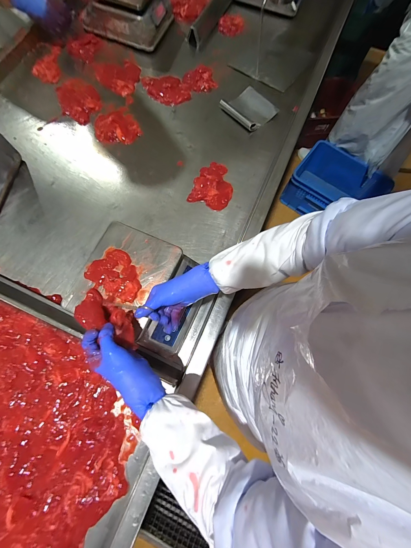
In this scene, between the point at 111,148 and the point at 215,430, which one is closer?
the point at 215,430

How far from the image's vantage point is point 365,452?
0.130 m

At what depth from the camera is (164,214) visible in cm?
69.2

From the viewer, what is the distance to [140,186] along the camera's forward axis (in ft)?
2.371

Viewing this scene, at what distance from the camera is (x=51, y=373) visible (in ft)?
1.759

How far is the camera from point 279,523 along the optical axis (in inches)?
8.14

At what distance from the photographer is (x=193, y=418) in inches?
13.35

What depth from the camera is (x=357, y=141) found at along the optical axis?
1346mm

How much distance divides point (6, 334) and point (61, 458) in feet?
0.983

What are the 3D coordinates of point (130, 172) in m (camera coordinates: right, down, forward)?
(-0.236, -0.319, 0.743)

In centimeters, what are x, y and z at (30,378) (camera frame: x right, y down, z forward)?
(-39.0, 23.3, 52.3)

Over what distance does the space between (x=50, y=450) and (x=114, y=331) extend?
0.344 meters

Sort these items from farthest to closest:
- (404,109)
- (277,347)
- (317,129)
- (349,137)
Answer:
(317,129)
(349,137)
(404,109)
(277,347)

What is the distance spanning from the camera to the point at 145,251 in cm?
52.4

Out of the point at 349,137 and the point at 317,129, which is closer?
the point at 349,137

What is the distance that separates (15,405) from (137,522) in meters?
0.344

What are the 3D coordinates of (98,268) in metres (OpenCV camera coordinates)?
(-0.229, -0.011, 0.506)

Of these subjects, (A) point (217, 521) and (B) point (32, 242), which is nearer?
(A) point (217, 521)

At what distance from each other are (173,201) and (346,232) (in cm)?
52.1

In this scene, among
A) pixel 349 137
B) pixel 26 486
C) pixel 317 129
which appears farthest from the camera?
pixel 317 129

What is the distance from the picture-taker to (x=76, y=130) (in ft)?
2.486

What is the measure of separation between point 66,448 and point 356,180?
1836 millimetres

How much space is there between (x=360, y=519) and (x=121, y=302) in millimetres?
446
